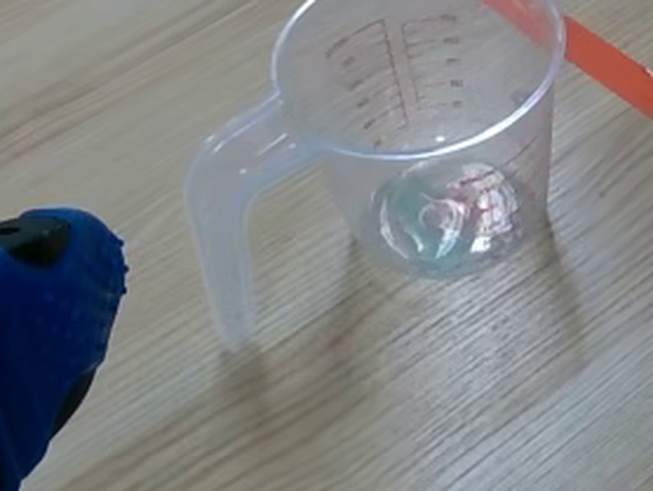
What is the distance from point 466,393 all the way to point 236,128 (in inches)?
4.55

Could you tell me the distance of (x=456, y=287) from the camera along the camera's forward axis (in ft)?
1.094

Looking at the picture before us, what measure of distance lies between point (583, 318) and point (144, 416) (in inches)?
6.14

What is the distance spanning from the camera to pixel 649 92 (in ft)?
1.213

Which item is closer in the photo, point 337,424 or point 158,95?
point 337,424

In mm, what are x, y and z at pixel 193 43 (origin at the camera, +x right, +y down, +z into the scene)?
(-63, -98, 450)

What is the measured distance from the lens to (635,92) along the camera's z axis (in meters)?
0.371

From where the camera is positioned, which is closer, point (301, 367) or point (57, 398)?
point (57, 398)

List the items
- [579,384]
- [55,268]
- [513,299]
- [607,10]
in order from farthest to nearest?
[607,10]
[513,299]
[579,384]
[55,268]

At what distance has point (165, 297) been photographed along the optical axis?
1.179ft

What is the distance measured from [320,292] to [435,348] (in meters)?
0.051

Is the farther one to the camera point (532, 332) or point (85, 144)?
point (85, 144)

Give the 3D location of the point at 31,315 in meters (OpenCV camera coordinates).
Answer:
(-0.030, 0.007, 0.100)

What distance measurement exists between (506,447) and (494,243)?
73mm

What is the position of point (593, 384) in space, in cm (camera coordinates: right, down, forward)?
(8.8, 4.6, 30.0)

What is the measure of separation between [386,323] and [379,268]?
0.93 inches

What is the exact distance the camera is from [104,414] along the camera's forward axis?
1.092 feet

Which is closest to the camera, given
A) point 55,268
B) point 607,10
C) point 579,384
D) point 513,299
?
point 55,268

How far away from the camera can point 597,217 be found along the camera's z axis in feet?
1.112

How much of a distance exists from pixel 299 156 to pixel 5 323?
19.7 cm

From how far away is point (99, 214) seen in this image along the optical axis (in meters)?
0.392

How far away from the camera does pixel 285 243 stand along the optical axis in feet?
1.190

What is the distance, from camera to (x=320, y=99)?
0.327 m
